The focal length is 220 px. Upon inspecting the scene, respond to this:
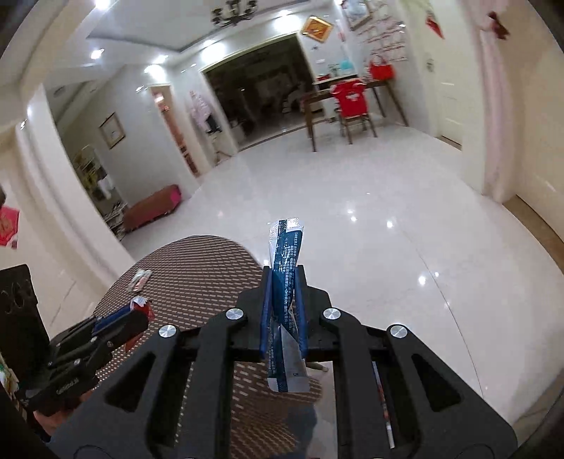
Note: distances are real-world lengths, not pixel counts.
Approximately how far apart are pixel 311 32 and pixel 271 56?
46.15 inches

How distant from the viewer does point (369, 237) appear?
50.49 inches

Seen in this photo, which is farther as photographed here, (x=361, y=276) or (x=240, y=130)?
(x=240, y=130)

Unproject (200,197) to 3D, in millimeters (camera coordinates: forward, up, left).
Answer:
(3117, 311, 1246)

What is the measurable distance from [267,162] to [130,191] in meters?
2.51

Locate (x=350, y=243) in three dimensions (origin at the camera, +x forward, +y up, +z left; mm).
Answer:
(1308, -152, -422)

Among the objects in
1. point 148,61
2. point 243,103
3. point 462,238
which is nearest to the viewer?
point 462,238

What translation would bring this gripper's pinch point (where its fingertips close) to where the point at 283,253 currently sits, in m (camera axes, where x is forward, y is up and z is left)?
(0.001, 0.015, 0.000)

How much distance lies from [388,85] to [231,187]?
8.831 ft

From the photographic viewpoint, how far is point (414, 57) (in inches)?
63.10

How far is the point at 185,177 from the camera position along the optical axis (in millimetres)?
3342

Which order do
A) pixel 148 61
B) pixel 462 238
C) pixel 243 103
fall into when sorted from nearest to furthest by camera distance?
pixel 462 238, pixel 148 61, pixel 243 103

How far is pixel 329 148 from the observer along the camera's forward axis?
9.250 ft

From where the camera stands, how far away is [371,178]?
1816mm

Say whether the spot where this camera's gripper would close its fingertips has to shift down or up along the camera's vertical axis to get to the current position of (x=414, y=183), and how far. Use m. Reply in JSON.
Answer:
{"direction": "up", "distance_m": 0.326}

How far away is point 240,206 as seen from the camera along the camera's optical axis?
233.0cm

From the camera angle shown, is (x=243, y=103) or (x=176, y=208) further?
(x=243, y=103)

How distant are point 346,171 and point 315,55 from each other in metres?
3.15

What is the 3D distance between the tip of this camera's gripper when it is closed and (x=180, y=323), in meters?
0.27

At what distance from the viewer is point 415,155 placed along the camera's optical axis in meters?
1.87

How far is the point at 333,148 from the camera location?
109.65 inches

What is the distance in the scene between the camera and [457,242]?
0.95 m

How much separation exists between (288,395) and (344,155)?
8.332ft

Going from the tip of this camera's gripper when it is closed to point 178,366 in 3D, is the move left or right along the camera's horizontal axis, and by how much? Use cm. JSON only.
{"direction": "left", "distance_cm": 4.1}

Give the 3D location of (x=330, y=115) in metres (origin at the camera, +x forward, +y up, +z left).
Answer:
(3.968, 2.056, -0.965)

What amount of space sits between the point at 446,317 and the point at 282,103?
5172mm

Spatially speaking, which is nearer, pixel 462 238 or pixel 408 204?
pixel 462 238
